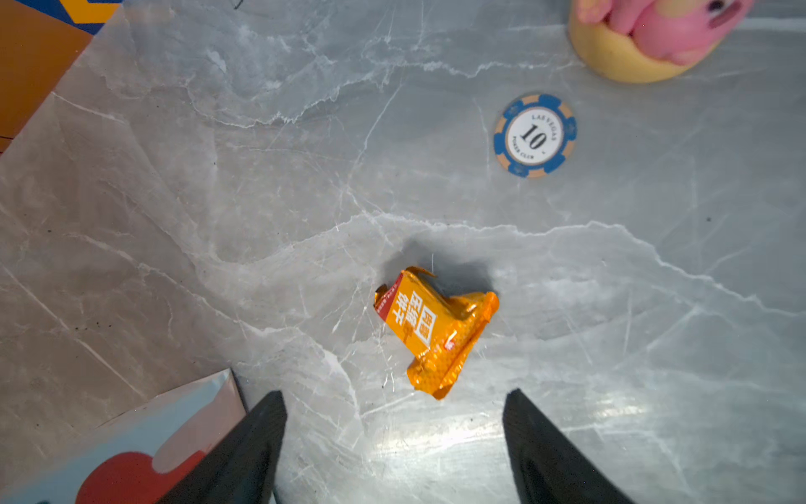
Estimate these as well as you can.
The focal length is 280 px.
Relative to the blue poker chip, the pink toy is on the right in the image.
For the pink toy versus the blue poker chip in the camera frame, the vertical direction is up.
